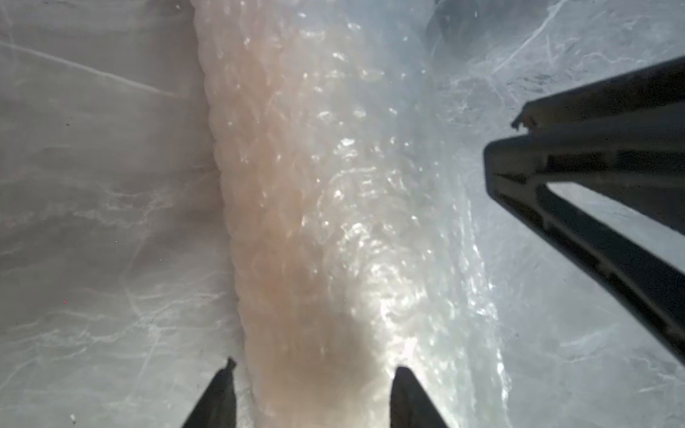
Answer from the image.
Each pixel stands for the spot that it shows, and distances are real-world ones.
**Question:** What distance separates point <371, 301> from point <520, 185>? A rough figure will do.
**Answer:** Around 0.05 meters.

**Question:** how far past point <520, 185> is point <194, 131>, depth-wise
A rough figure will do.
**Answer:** Around 0.03 meters.

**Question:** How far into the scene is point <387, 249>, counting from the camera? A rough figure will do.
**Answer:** Around 0.13 meters.

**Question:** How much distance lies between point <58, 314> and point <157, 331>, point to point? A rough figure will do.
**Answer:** Around 0.03 meters.

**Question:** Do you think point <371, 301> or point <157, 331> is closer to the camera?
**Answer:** Point <371, 301>.

